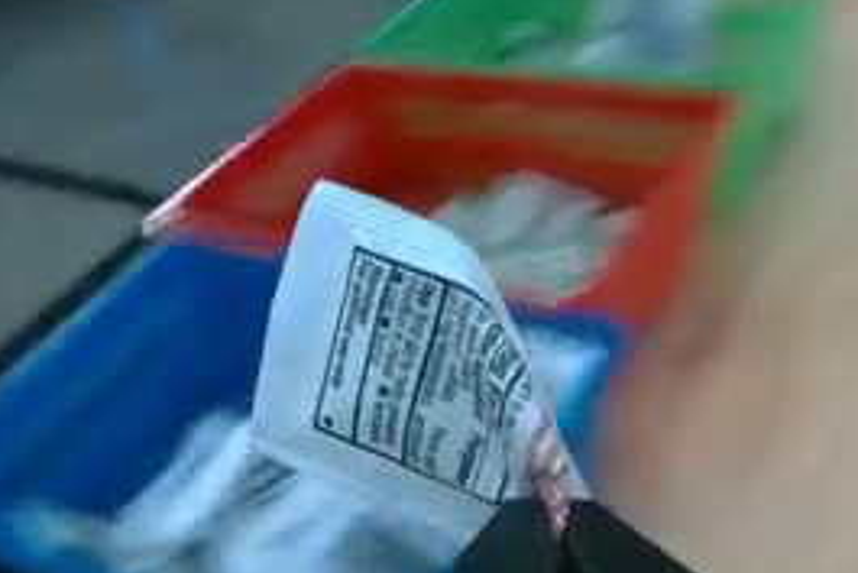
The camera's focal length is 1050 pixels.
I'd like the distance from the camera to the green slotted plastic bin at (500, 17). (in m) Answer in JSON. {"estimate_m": 0.449}
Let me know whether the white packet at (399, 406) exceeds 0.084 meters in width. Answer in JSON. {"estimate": false}
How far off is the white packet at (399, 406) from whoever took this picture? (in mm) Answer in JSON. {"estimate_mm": 120}
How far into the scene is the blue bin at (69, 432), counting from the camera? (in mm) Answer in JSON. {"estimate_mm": 295}
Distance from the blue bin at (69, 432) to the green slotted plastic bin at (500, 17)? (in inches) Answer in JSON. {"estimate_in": 10.3}
